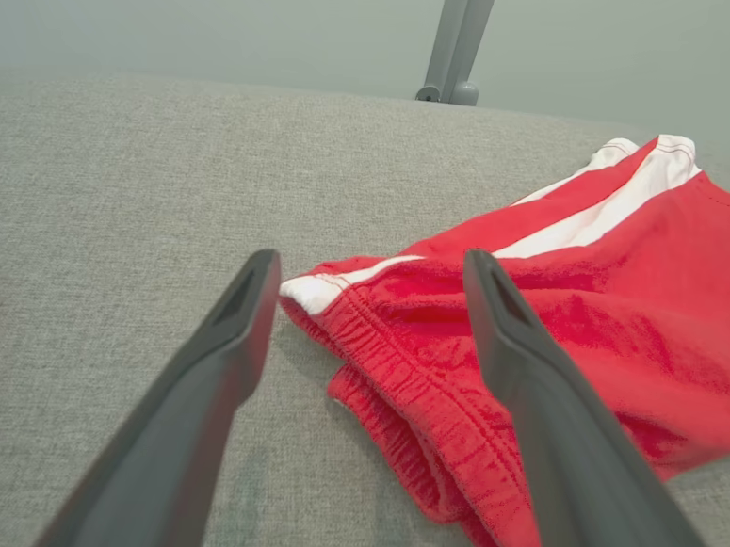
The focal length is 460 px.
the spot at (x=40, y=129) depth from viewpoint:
251 mm
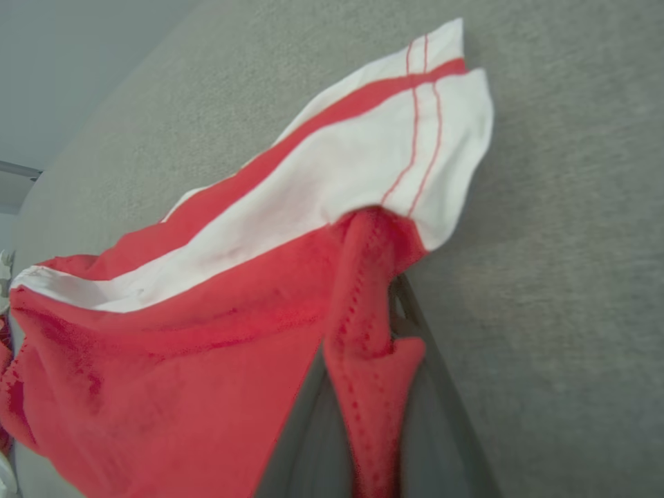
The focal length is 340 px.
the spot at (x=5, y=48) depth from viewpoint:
553 mm
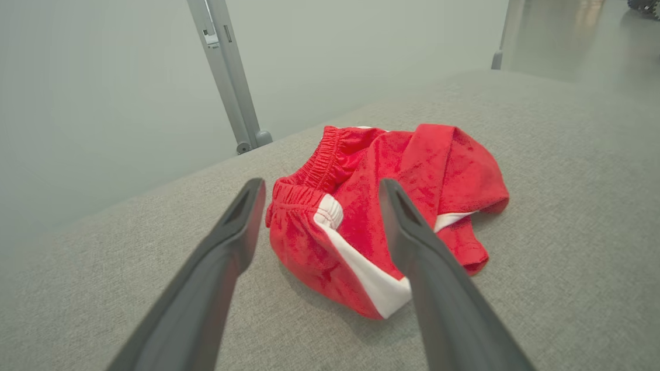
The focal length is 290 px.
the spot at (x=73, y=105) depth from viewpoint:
438 mm
